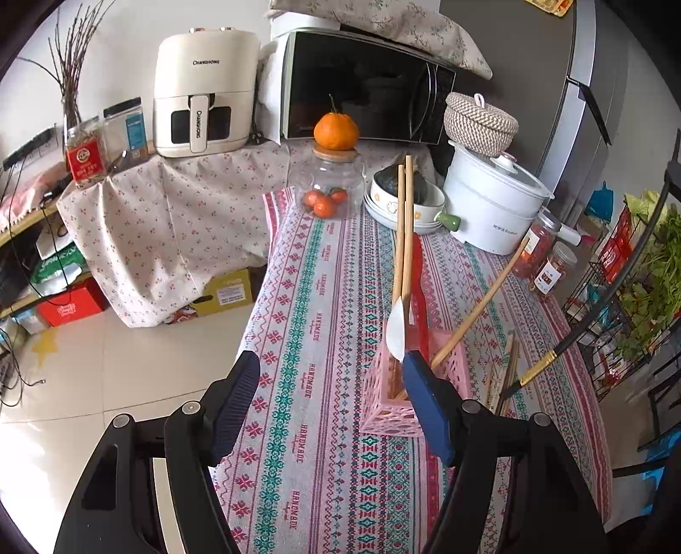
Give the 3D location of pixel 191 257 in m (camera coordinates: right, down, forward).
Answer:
(-0.346, -0.075, 0.572)

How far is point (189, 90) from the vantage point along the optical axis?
347mm

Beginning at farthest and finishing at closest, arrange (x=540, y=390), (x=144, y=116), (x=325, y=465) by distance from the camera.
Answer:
(x=144, y=116) > (x=540, y=390) > (x=325, y=465)

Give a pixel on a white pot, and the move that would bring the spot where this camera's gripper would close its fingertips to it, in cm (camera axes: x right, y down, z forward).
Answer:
(494, 205), offset (30.8, -19.2, 28.3)

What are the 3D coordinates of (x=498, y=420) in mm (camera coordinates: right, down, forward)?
(55, 44, 66)

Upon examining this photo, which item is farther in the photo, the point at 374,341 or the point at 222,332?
the point at 222,332

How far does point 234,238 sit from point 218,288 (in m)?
0.136

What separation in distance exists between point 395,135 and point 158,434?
0.729 metres

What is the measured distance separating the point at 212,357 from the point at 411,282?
581 millimetres

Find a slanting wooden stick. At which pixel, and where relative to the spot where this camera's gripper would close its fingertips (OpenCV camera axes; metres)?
(481, 307), offset (0.132, -0.017, 0.074)

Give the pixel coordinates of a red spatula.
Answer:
(419, 294)

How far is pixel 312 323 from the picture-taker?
0.328m

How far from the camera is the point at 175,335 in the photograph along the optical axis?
621 millimetres

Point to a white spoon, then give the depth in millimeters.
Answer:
[397, 328], 184 millimeters

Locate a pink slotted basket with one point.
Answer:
(383, 409)

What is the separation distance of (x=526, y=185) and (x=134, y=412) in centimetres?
98.9

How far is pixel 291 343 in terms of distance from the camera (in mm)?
305

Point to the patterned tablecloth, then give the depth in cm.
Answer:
[307, 341], 30.9 cm

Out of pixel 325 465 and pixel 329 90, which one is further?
pixel 329 90

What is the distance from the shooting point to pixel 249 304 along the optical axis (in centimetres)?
72.0

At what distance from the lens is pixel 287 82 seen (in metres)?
0.387

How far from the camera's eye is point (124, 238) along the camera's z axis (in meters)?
0.438

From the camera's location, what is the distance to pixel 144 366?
0.538 m
